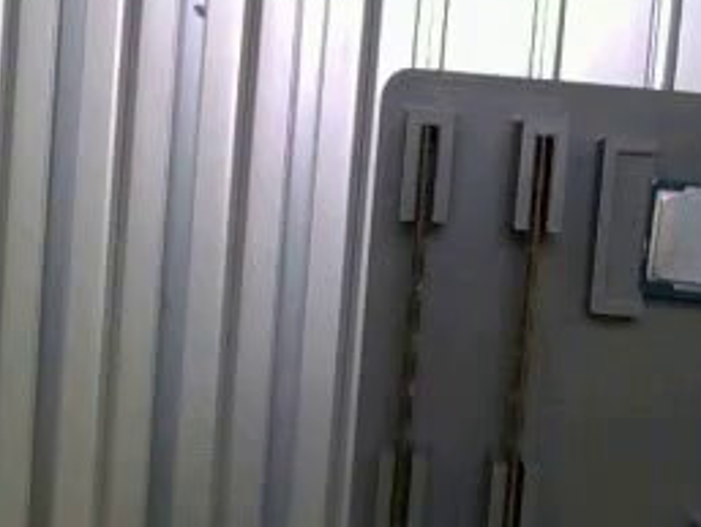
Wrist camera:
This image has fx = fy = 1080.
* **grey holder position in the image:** (650,462)
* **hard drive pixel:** Hard drive not visible.
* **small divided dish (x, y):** Small divided dish not found.
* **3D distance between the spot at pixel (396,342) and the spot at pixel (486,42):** 104 mm.
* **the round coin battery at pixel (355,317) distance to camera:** Round coin battery not found.
